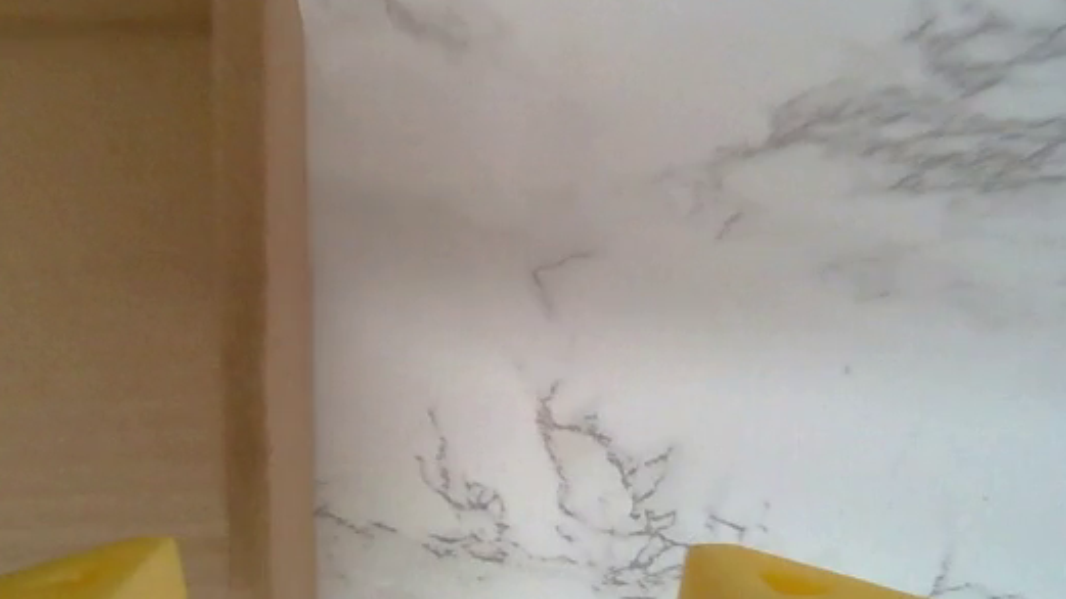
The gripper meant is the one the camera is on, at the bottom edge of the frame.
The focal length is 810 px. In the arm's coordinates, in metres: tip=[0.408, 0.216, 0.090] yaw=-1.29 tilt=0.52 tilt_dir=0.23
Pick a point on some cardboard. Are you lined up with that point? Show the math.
Cardboard: at (43, 238)
Going straight down, the gripper lands at: (423, 473)
Offset right in the image ≈ -0.081 m
Offset up in the image ≈ 0.049 m
Image right, in the arm's axes = (cos(yaw), sin(yaw)) = (cos(-1.29), sin(-1.29)) = (0.277, -0.961)
Image up, in the arm's axes = (-sin(yaw), cos(yaw)) = (0.961, 0.277)
Move = offset right × image right + offset up × image up = -0.081 × (0.277, -0.961) + 0.049 × (0.961, 0.277) = (0.025, 0.091) m
New position = tip + move = (0.408, 0.216) + (0.025, 0.091) = (0.433, 0.307) m
Length of the move = √(0.025² + 0.091²) = 0.094 m
Lined up (within 0.02 m)? 0.094 ≥ 0.02, so no
